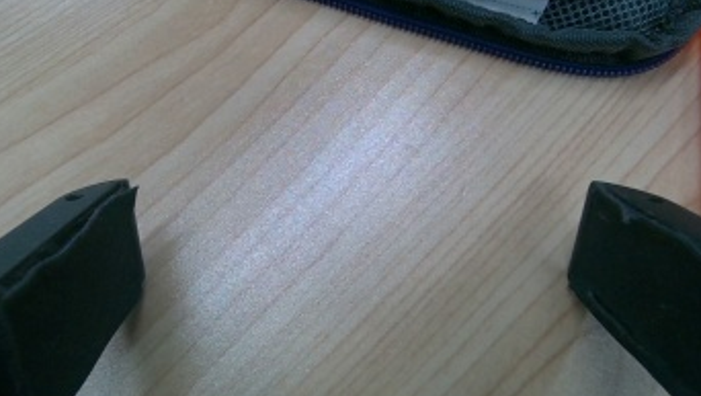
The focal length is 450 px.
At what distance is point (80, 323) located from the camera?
6.2 centimetres

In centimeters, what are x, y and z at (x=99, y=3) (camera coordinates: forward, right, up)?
(12.6, -7.4, 5.7)

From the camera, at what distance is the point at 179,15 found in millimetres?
126

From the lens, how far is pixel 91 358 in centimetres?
6.4

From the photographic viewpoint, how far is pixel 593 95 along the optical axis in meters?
0.122

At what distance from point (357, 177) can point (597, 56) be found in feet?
0.245

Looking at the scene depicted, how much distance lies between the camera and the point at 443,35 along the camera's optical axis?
12.6 cm

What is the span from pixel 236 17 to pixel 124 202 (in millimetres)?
76

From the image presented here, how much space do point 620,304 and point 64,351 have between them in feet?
0.253

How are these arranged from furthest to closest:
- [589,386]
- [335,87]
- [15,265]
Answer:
[335,87] → [589,386] → [15,265]

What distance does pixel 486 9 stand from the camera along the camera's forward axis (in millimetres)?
118

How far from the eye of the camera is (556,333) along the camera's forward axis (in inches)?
3.78

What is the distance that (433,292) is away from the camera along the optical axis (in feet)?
0.321

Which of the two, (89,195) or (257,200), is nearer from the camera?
(89,195)

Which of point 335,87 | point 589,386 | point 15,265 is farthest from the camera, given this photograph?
point 335,87

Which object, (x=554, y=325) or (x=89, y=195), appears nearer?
(x=89, y=195)

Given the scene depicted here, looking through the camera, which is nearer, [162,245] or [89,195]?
[89,195]

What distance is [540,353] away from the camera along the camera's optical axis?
94 mm

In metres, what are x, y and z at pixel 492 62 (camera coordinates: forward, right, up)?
(0.124, 0.039, 0.037)

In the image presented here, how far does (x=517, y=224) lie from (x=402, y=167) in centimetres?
3.0

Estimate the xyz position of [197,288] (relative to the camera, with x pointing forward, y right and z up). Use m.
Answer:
(0.095, -0.033, -0.020)

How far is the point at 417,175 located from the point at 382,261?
0.077 ft

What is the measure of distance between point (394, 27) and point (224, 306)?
8.9 centimetres
